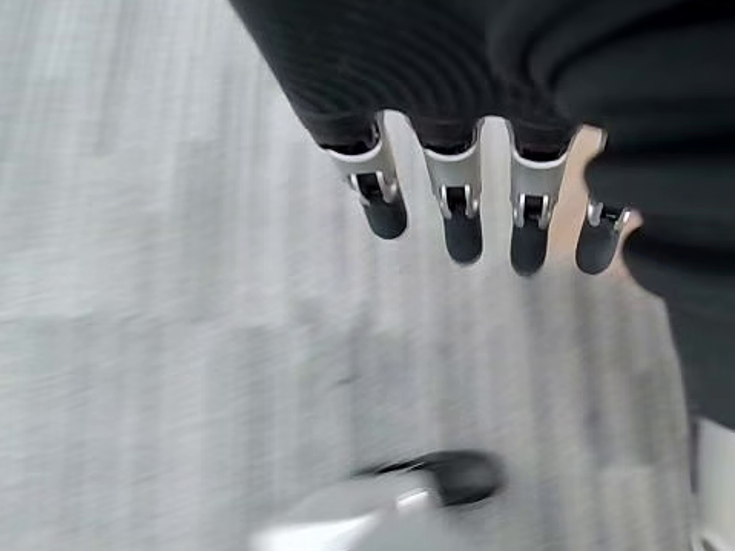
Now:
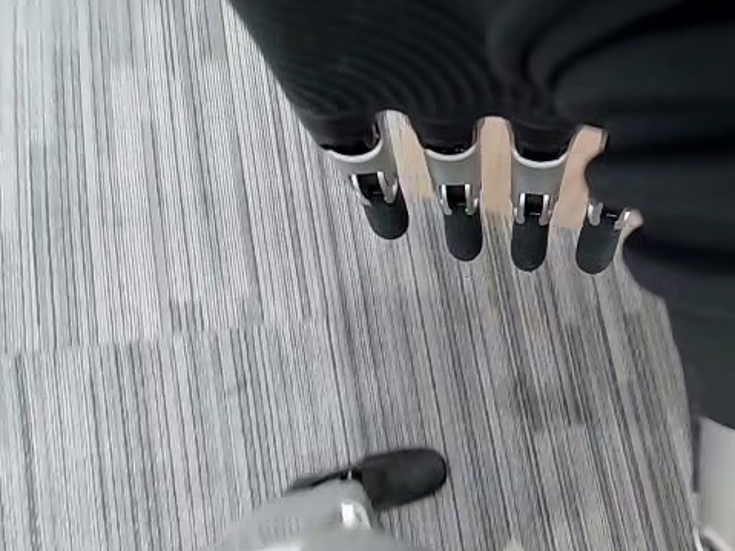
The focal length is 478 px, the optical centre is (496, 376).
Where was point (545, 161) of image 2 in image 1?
on the gripper
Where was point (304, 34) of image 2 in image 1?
on the gripper
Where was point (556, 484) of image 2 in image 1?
[620, 515]
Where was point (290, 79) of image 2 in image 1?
on the gripper
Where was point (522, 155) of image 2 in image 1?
on the gripper
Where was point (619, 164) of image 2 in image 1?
on the gripper
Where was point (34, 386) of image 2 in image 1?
[167, 350]
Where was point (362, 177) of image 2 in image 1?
on the gripper
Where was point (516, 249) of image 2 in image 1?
on the gripper
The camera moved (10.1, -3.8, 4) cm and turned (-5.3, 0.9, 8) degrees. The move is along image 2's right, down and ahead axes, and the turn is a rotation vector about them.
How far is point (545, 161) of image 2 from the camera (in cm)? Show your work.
Match in image 1: it moves with the camera, so can't triangulate
Estimated depth ≈ 14.2 cm
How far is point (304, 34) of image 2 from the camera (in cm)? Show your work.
Match in image 1: it moves with the camera, so can't triangulate
Estimated depth ≈ 6.8 cm
